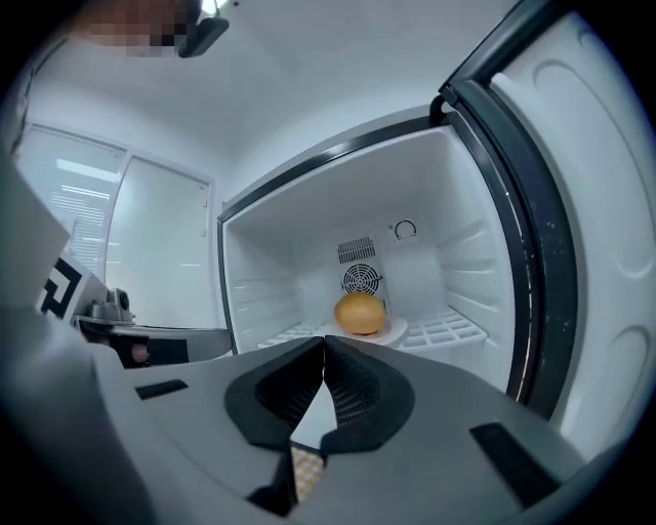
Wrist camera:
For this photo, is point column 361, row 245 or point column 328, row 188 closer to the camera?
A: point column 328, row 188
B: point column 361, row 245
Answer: A
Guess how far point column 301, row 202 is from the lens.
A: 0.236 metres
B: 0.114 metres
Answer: A
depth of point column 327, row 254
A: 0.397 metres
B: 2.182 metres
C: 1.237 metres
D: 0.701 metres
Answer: A
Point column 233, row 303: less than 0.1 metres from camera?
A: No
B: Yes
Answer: A
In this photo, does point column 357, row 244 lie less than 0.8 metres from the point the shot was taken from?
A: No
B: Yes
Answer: B
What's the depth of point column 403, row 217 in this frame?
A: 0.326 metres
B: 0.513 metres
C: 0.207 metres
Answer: A
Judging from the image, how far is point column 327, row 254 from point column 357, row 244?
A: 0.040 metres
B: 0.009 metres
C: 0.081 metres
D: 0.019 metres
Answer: C
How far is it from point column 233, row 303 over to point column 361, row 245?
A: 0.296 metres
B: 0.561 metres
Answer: A
